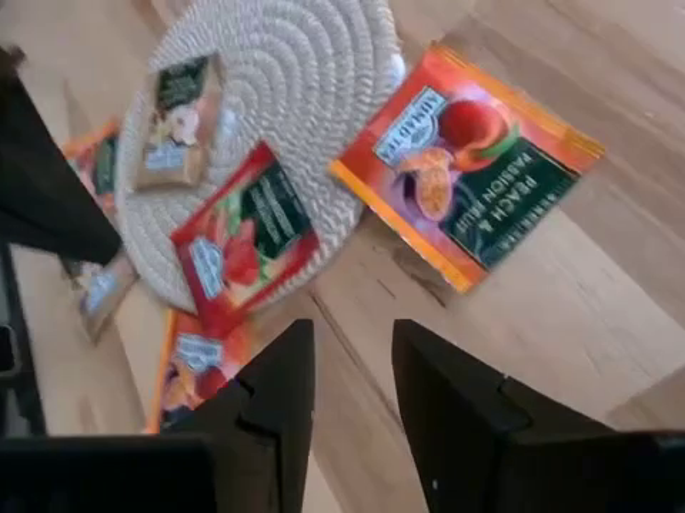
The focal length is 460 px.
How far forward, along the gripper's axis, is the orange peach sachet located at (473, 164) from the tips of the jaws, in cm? 7.2 cm.
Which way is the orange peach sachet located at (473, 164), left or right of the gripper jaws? Right.
